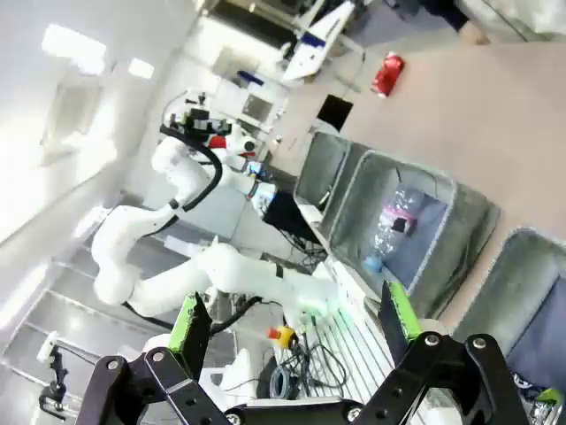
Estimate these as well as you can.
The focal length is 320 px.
Could you check if the spot at [302, 142] is closer to the camera than 20ft?
Answer:
yes
depth check: the spot at [489, 290] beyond the spot at [42, 143]?
Answer:
no
Depth of the spot at [66, 151] from the viewer?
Answer:
approx. 8.9ft
in the picture how much farther away the spot at [279, 191] is than the spot at [161, 160]
Answer:
approx. 3.7ft
what depth is the spot at [378, 238] at
Answer:
approx. 2.1ft
I need the actual distance from the spot at [378, 238] to the spot at [489, 290], not the on-screen one.
Answer:
approx. 1.2ft
